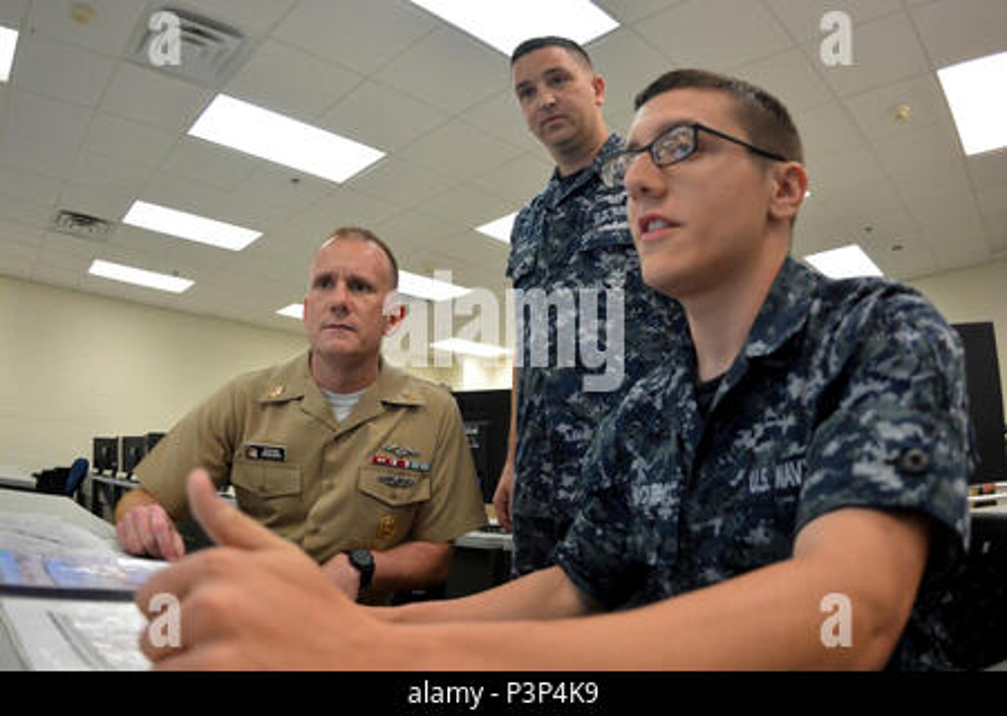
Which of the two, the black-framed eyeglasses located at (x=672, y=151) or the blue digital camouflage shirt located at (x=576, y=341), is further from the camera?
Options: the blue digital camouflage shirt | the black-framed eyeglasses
the blue digital camouflage shirt

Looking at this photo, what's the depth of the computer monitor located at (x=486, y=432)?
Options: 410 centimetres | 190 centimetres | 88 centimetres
190 centimetres

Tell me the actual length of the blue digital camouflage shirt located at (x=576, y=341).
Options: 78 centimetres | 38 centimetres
78 centimetres

